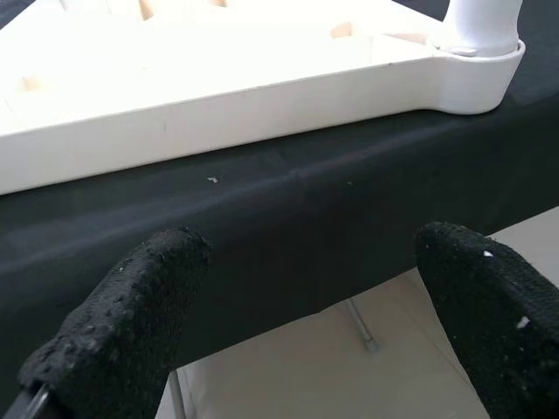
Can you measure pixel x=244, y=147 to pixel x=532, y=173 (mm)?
I get 204 millimetres.

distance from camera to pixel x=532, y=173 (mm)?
The camera is 259 millimetres from pixel x=532, y=173.

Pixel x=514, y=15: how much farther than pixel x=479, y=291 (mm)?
About 126 millimetres further away.

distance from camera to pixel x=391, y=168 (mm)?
The camera is 213 millimetres from pixel x=391, y=168.

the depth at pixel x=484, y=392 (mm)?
Around 73 millimetres.

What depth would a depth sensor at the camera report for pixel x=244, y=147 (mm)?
That's 225 millimetres.

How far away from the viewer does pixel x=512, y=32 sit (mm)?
Estimated at 203 millimetres.

